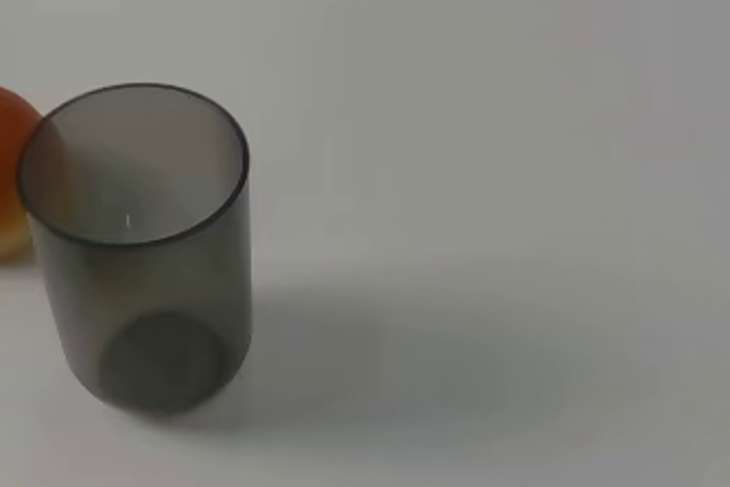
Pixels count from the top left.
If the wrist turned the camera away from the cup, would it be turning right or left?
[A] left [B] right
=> B
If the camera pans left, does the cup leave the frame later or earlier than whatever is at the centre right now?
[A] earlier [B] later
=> B
